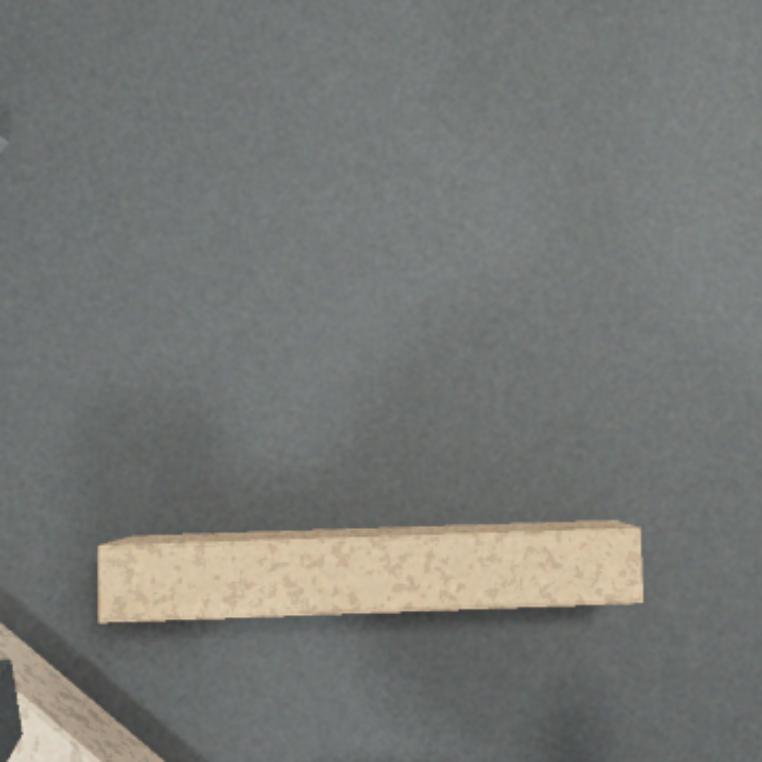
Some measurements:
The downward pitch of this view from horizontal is 86 deg.
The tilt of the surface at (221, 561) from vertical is 90 deg.
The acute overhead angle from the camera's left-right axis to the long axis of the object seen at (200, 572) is 1 deg.
